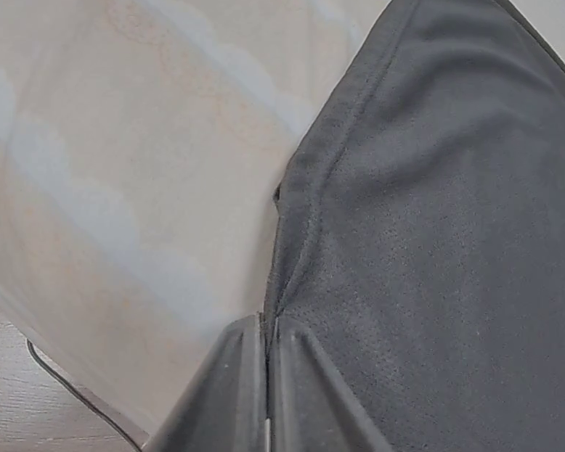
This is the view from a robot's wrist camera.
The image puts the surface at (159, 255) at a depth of 108 mm.
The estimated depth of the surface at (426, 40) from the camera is 208 mm.
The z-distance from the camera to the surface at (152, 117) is 114 mm.
